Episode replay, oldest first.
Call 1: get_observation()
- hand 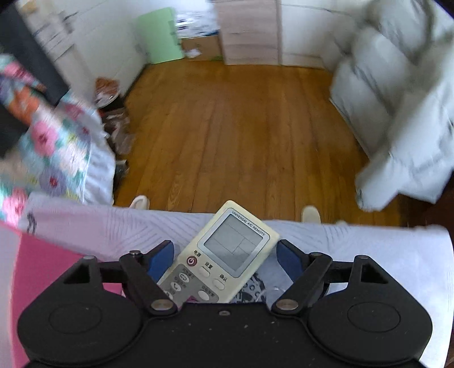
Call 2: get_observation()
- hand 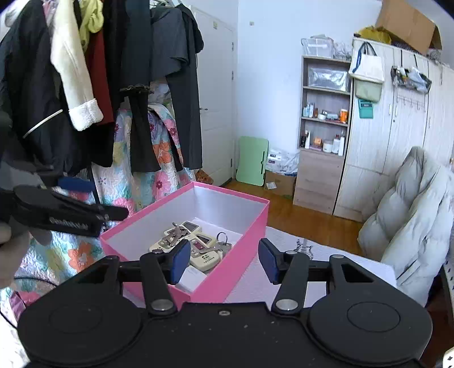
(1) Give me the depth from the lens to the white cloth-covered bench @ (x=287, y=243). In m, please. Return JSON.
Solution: {"result_m": 0.489}
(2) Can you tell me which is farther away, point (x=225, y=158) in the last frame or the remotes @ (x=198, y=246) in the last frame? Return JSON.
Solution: {"result": "point (x=225, y=158) in the last frame"}
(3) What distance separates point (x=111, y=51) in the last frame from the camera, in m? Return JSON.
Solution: {"result_m": 0.578}
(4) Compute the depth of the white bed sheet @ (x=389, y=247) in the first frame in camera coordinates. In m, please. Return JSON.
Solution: {"result_m": 0.141}
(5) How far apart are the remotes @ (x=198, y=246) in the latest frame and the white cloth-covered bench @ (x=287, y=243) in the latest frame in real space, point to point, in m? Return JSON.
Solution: {"result_m": 0.214}
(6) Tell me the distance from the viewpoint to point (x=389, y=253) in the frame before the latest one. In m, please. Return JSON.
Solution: {"result_m": 0.139}
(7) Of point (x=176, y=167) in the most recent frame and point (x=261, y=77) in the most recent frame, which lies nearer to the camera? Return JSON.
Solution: {"result": "point (x=176, y=167) in the most recent frame"}
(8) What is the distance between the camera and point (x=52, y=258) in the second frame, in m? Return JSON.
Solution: {"result_m": 0.725}
